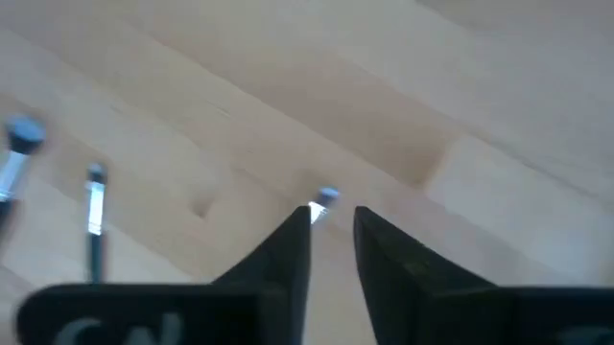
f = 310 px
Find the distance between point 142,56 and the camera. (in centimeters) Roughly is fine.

22 centimeters

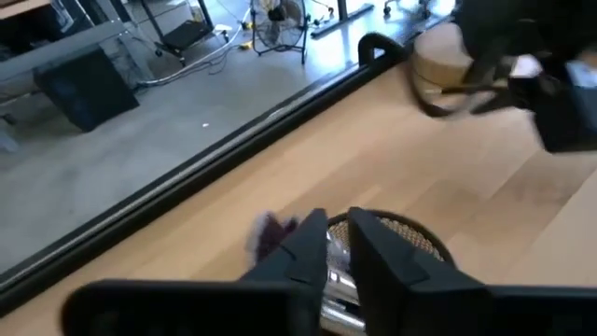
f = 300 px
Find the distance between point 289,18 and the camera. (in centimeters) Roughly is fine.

266 centimeters

